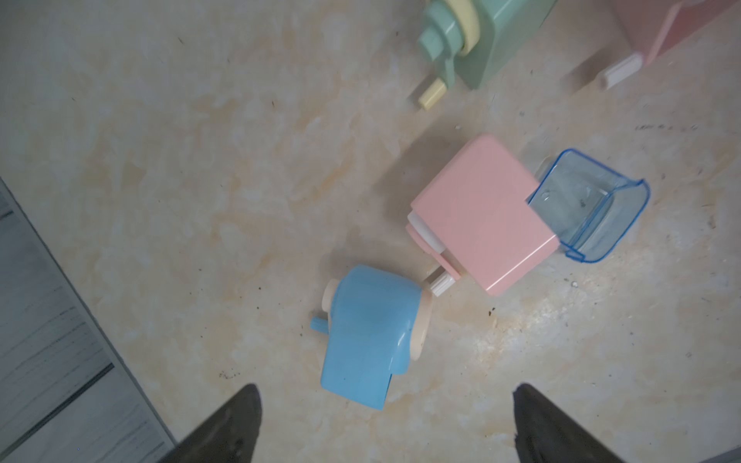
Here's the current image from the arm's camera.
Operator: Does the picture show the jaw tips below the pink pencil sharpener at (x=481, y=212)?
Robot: yes
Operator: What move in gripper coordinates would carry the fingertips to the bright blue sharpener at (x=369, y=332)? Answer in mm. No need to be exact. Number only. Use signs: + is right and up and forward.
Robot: [-7, -39, +67]
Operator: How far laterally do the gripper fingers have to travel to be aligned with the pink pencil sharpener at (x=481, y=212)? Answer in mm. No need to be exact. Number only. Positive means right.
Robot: +58
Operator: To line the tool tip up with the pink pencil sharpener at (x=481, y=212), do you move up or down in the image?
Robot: up
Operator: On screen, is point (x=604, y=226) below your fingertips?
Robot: no
